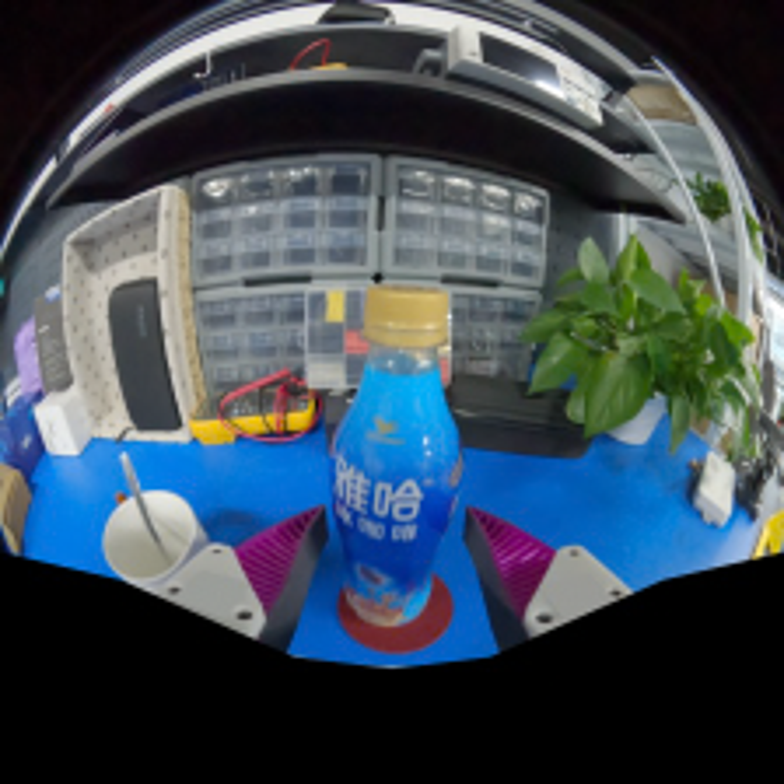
will need to grip the blue plastic bottle seen at <397, 453>, how wide is it
In millimeters, please. Leave out the unit.
Answer: 50
Which one is deeper in the image, the green plant seen at <624, 334> or the round red coaster?
Answer: green plant
How far is the round red coaster seen at <421, 631> located from the blue plastic bottle seen at <397, 453>? In millimeters, please. Leave out the unit.
Answer: 166
